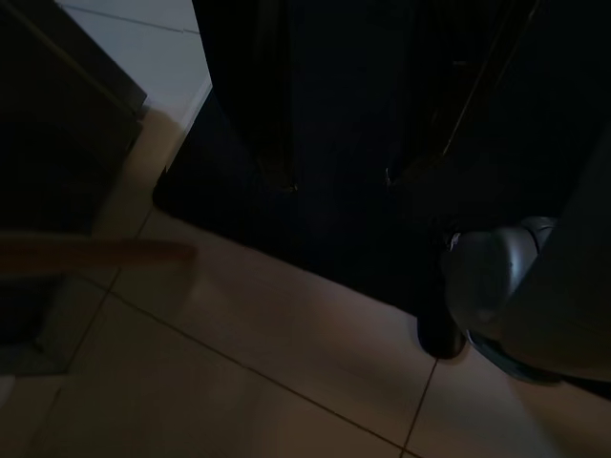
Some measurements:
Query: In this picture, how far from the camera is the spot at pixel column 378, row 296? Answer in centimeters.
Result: 57.9 cm.
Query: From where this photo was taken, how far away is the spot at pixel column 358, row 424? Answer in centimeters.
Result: 53.1 cm.
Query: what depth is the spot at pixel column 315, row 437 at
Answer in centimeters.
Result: 53.9 cm.
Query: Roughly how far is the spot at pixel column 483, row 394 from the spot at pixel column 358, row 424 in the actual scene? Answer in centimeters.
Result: 17.5 cm.
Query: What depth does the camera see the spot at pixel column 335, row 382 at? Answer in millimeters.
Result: 556 mm.
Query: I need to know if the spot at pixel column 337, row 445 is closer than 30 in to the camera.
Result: Yes.
